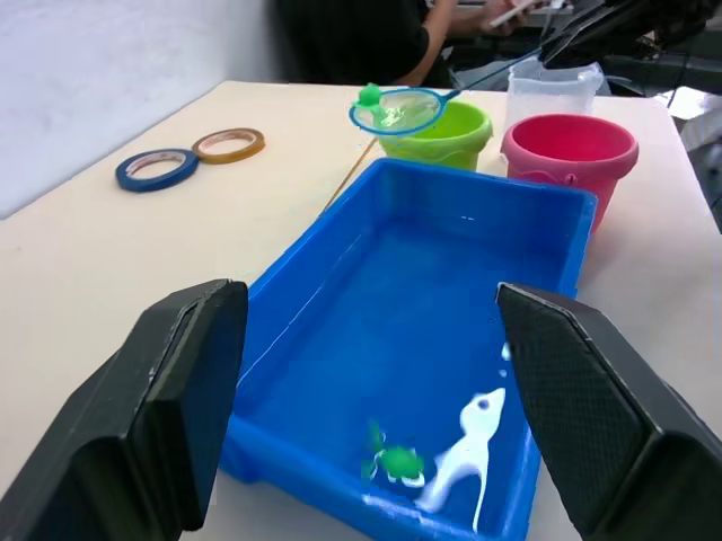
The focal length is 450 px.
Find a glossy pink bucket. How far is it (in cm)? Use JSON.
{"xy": [553, 162], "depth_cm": 33.3}
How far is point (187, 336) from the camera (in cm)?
6.6
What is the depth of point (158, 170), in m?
0.567
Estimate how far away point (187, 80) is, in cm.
76.6
